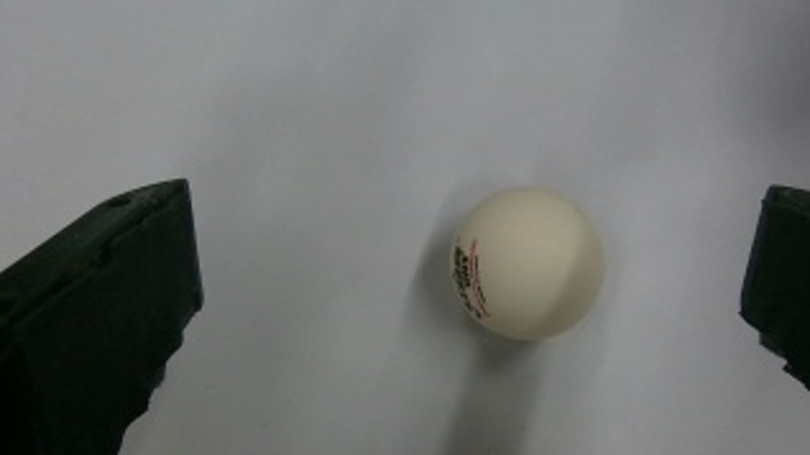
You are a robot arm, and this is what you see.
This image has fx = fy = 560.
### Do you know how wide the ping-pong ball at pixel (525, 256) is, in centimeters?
It's about 4 cm across.

